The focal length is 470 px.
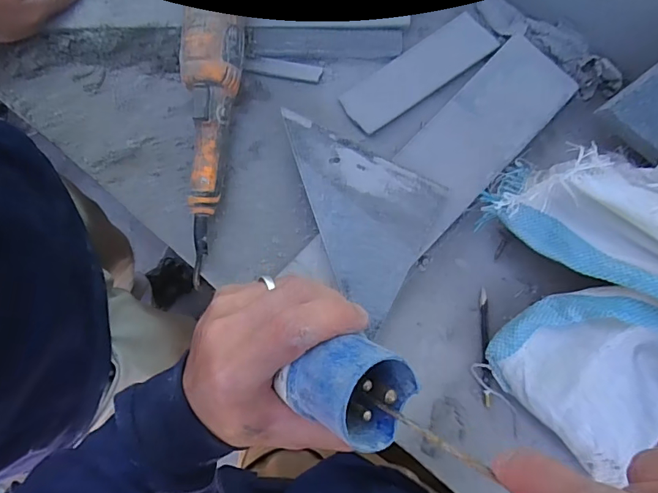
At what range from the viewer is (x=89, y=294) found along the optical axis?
45.8 cm

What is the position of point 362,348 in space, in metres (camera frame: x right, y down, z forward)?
(0.014, 0.044, 0.203)

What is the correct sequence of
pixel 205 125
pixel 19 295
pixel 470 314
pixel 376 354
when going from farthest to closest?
pixel 470 314 → pixel 205 125 → pixel 19 295 → pixel 376 354

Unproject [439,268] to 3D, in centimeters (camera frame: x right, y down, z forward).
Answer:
(12.1, 2.5, 52.1)

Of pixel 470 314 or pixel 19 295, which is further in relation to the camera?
pixel 470 314

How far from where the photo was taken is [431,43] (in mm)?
534

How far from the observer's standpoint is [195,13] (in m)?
0.45

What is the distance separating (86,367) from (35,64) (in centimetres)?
34.7

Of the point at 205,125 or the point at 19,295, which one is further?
the point at 205,125

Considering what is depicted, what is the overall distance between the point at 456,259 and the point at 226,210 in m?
0.26

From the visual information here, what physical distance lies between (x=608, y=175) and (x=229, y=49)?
36.6 centimetres

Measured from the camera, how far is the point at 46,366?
15.34 inches

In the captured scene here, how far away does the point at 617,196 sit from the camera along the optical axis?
1.298 ft

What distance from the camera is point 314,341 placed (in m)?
0.21

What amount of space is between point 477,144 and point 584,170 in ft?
0.43

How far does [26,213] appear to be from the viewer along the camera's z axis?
41.6 centimetres

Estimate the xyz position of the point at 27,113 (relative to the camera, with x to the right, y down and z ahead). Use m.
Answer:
(-0.346, -0.152, 0.516)

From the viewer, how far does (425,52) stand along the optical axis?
1.738ft

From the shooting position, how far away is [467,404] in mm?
507

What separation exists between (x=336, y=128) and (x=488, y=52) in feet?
0.61

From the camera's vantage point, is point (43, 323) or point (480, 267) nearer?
point (43, 323)

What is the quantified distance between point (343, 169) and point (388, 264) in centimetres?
10.8

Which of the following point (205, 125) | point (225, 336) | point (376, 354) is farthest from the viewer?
point (205, 125)
